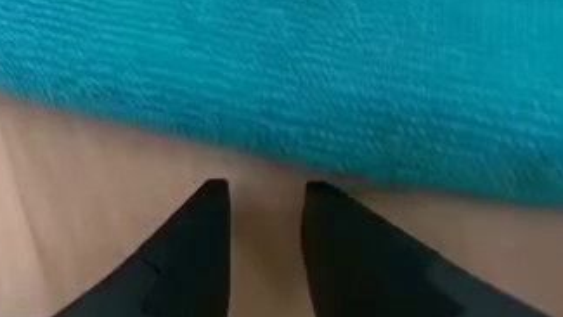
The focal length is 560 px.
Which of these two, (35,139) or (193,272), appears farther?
(35,139)

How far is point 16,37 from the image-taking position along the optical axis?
0.318 ft

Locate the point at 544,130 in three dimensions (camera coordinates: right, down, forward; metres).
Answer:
(0.041, -0.005, 0.094)

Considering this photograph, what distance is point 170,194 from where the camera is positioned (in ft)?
0.354

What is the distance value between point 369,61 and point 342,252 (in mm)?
32

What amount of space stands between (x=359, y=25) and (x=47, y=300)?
0.078 meters

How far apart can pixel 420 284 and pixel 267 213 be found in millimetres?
43

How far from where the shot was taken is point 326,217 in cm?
9.2

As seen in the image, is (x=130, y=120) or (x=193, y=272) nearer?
(x=193, y=272)

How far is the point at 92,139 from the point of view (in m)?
0.109

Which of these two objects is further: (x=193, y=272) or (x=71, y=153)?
(x=71, y=153)

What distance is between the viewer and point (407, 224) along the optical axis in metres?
0.105

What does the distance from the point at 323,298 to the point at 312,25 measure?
0.046 meters

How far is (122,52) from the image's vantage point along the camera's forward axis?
97mm

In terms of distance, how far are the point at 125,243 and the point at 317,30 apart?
54 mm

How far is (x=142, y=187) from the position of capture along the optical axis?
108 mm

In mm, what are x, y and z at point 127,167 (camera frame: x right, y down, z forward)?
(-30, 2, 108)

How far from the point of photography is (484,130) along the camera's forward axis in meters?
0.095

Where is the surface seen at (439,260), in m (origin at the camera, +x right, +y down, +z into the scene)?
(0.020, 0.013, 0.076)

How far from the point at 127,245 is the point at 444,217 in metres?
0.059

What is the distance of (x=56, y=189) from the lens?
0.350 feet
